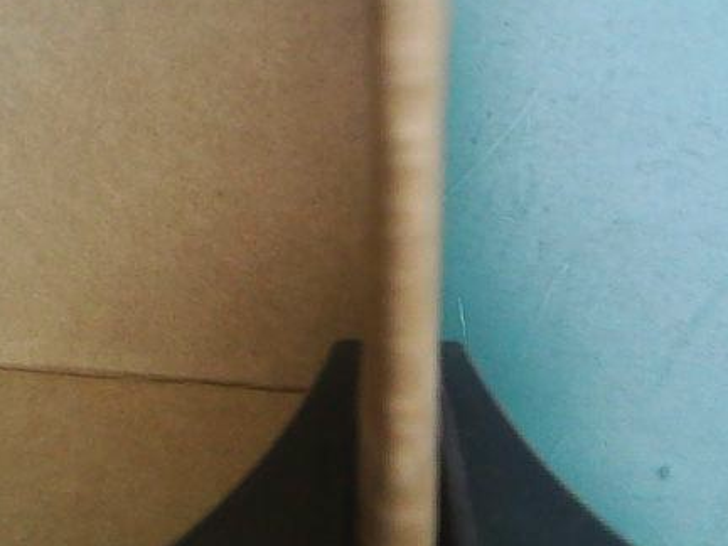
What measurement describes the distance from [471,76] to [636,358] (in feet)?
0.332

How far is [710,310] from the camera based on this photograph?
0.254m

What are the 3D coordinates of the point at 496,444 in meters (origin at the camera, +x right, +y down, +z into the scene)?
(0.014, 0.018, 0.093)

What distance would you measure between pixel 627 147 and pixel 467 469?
192 millimetres

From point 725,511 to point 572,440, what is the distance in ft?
0.158

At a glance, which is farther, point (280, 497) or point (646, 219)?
point (646, 219)

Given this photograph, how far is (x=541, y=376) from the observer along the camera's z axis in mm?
261

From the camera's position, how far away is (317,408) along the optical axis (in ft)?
0.323

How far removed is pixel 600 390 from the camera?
25.9cm

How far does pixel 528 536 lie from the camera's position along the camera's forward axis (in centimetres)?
7.5

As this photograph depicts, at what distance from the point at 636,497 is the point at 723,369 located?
0.153ft

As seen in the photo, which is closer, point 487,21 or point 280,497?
point 280,497

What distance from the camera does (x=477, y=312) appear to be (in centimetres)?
26.3

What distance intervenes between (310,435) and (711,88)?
209 millimetres

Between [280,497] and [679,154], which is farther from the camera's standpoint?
[679,154]

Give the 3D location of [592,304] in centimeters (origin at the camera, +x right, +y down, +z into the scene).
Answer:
(7.1, 1.0, 25.9)

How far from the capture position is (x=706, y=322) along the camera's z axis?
0.255m

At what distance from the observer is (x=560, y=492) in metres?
0.082

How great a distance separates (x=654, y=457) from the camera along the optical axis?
0.845ft

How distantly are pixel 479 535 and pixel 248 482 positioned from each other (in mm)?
23

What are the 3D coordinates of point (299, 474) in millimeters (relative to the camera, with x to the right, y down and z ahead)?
(-6, 20, 86)
